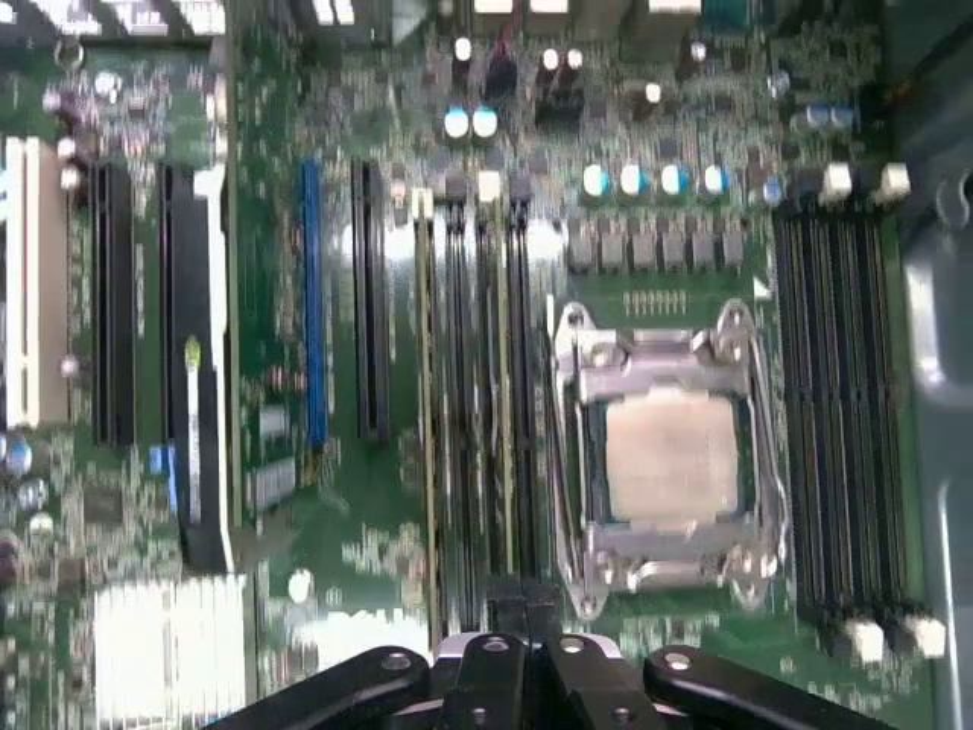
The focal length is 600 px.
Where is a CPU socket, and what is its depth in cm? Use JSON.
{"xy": [668, 458], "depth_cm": 19.4}
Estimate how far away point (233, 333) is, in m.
0.126
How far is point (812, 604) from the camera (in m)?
0.199
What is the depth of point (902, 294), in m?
0.210
